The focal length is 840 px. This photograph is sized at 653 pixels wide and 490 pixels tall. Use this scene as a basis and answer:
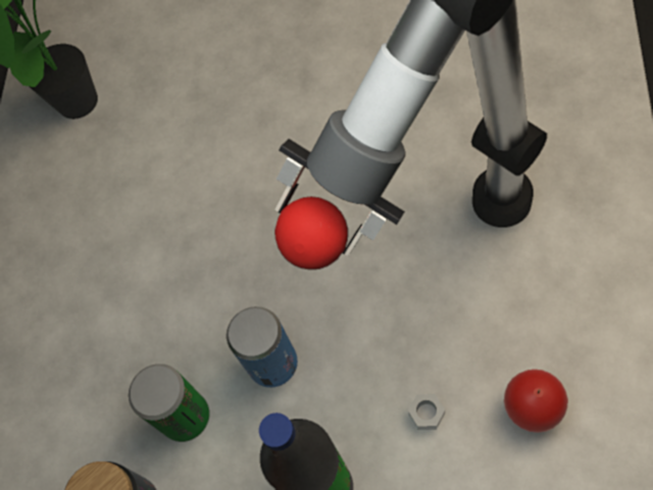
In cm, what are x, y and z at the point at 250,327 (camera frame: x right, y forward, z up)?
(-8.8, 97.2, -9.5)

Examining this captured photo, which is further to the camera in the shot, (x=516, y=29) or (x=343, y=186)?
(x=516, y=29)

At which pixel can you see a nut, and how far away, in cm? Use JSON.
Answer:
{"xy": [431, 401], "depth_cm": 101.2}

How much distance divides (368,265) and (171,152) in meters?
0.35

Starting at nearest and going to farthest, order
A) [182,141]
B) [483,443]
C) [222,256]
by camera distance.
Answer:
1. [483,443]
2. [222,256]
3. [182,141]

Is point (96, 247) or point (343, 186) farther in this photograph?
point (96, 247)

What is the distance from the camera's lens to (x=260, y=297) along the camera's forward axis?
3.675 ft

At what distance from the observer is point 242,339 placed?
0.97 metres

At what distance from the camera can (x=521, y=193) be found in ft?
3.60

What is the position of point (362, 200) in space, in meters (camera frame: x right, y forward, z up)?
(0.029, 0.676, 0.036)

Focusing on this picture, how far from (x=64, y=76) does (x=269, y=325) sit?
52.8 cm

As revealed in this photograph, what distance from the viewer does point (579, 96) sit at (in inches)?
46.81

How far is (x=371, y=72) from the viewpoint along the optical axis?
636 mm

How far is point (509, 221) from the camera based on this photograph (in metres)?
1.10

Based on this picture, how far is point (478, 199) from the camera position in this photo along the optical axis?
1.10 m

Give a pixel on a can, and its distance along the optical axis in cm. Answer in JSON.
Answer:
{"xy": [262, 346], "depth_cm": 95.9}

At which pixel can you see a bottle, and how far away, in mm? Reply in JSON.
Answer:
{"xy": [300, 455], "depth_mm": 784}

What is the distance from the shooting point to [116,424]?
1071mm

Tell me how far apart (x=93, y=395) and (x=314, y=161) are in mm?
574

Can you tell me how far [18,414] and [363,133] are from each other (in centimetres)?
69.2
